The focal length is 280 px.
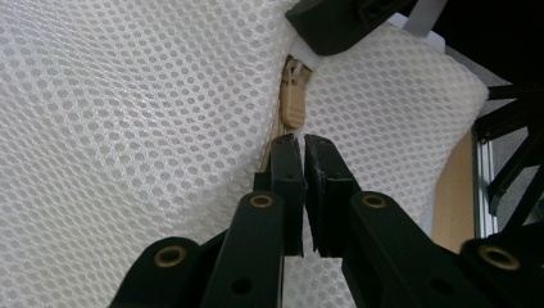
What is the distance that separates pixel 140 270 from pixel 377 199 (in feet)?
0.180

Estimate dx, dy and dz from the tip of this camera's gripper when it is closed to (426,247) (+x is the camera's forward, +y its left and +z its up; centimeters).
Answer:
(-6.0, -1.9, -1.1)

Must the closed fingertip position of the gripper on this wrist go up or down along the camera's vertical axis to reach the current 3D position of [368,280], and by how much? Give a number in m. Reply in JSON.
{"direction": "down", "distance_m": 0.022}

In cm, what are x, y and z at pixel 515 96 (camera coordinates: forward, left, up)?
(101.0, -89.6, 20.7)

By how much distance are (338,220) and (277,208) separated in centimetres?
1.8

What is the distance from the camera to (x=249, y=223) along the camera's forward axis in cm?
6.4

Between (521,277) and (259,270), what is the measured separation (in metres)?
0.046

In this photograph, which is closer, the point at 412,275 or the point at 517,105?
the point at 412,275

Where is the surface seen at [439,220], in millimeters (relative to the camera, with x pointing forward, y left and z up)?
(181, -111, -44)

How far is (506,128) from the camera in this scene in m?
1.113

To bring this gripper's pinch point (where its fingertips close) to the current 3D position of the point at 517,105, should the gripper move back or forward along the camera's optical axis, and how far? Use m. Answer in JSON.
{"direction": "forward", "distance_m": 0.922}

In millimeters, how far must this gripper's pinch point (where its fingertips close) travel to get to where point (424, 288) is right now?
71

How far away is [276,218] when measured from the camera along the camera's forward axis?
0.065 meters

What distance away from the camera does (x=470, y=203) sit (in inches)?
7.75

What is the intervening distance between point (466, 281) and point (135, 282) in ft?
0.184

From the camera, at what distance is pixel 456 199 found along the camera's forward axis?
19.3 cm

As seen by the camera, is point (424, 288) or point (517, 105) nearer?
point (424, 288)

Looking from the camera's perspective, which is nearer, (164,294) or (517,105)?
(164,294)

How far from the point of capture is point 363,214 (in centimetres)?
6.2

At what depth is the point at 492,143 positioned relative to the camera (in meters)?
1.152

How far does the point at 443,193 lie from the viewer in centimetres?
19.0

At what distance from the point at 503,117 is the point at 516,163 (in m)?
0.198

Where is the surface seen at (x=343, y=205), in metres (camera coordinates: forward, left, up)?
(0.074, -0.019, -0.014)

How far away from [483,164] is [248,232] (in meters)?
1.337

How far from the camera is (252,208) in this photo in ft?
0.226
